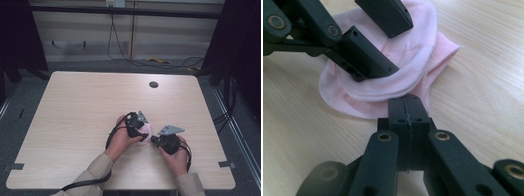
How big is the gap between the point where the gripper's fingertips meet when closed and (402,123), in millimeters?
49

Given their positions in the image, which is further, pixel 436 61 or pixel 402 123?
pixel 436 61

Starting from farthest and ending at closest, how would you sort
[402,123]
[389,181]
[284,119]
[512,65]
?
1. [512,65]
2. [284,119]
3. [402,123]
4. [389,181]

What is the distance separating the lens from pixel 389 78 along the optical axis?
0.091 metres

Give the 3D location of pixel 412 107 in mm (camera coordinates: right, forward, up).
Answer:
(8, 76, -4)

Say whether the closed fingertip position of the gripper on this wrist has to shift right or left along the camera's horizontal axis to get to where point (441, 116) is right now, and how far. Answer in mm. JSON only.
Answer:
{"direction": "right", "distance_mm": 27}

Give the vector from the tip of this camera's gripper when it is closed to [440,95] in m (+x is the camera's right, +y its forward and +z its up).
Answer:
(0.028, 0.013, 0.008)

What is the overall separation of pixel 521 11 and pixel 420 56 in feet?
0.534

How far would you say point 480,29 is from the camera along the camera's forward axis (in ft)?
0.552

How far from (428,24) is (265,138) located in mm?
123

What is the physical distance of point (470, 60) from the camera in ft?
0.479

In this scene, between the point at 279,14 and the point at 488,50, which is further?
the point at 488,50

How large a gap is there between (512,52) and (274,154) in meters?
0.190

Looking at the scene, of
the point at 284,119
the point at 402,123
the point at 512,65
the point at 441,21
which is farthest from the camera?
the point at 441,21

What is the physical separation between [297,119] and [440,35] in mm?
112

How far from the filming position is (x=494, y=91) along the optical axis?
0.425 ft

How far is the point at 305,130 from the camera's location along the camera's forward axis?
10.7cm

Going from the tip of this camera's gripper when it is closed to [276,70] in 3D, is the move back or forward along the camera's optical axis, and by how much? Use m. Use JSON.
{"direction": "forward", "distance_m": 0.019}

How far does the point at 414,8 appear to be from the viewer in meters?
0.127

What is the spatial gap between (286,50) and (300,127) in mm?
54

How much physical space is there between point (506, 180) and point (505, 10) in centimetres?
19.8

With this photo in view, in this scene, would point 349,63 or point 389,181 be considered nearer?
point 389,181

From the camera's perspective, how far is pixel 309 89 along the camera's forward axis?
0.406 feet

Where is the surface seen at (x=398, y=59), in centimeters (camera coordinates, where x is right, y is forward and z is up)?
(0.3, 11.3, 2.5)

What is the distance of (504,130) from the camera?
11.4 cm

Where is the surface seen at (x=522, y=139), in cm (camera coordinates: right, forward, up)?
(7.9, 11.1, -2.5)

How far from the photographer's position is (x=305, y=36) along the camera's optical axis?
0.076 m
